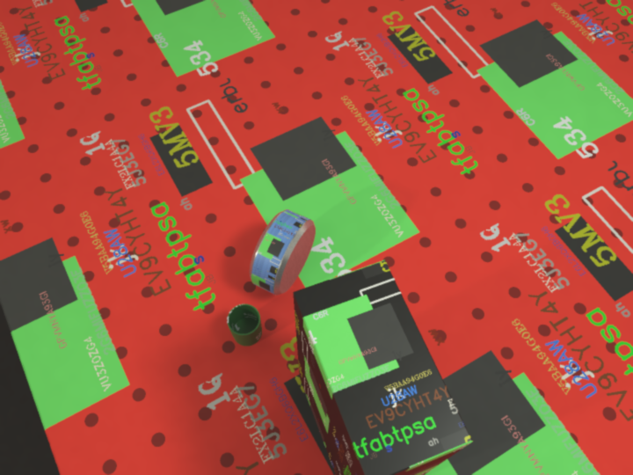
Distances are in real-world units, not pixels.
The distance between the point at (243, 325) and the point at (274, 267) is 3.3 inches.
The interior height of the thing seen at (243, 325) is 1.3 inches.
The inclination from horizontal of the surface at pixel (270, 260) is 40°.
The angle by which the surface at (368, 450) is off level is 0°.
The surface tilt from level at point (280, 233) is 2°.
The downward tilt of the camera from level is 62°.
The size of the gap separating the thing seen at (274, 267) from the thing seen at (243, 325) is 0.9 inches.
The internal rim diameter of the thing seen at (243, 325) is 1.2 inches.
